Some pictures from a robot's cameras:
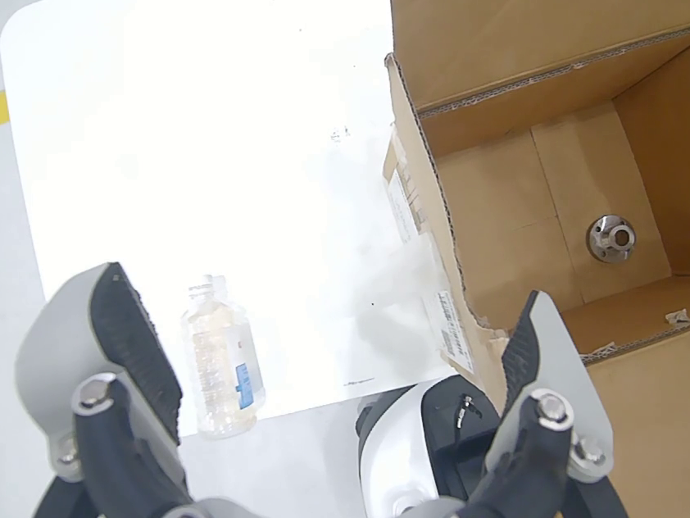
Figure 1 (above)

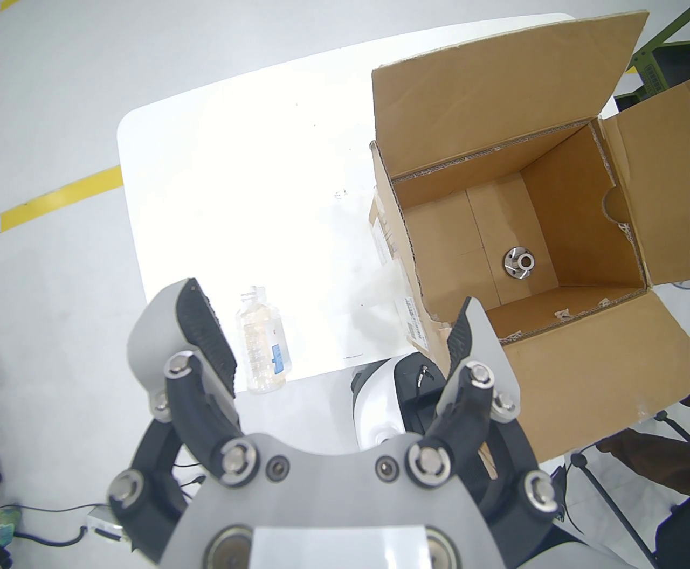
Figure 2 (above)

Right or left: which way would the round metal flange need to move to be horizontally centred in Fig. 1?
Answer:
left
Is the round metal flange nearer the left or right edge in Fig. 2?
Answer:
right
